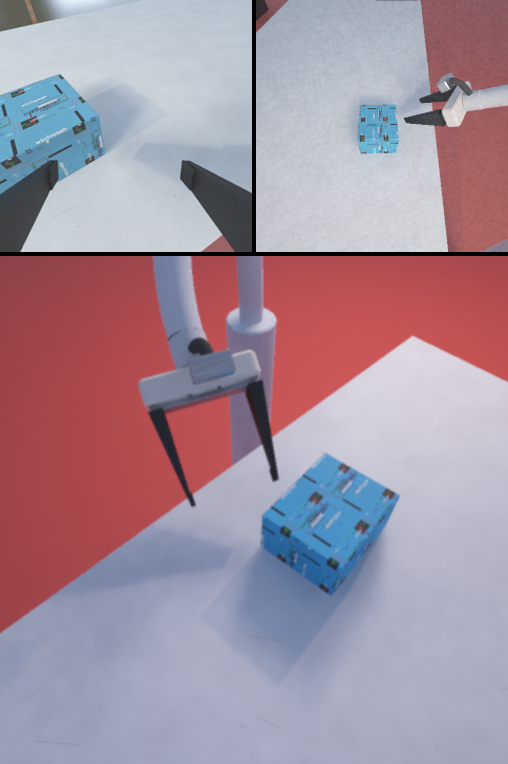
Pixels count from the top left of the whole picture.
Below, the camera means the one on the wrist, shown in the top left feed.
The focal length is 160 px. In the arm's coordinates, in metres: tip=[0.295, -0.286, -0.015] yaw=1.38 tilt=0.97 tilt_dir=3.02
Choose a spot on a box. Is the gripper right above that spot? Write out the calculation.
Box: pixel (21, 138)
Where the gripper would land if lowered vertically: (121, 193)
Error right in the image ≈ -0.081 m
Error up in the image ≈ 0.024 m
Image right, in the arm's axes = (cos(yaw), sin(yaw)) = (cos(1.38), sin(1.38)) = (0.190, 0.982)
Image up, in the arm's axes = (-sin(yaw), cos(yaw)) = (-0.982, 0.190)
Move = error right × image right + error up × image up = -0.081 × (0.190, 0.982) + 0.024 × (-0.982, 0.190) = (-0.039, -0.075) m
New position = tip + move = (0.295, -0.286) + (-0.039, -0.075) = (0.256, -0.361) m
Length of the move = √((-0.039)² + (-0.075)²) = 0.085 m
Lined up (within 0.02 m)? 0.085 ≥ 0.02, so no
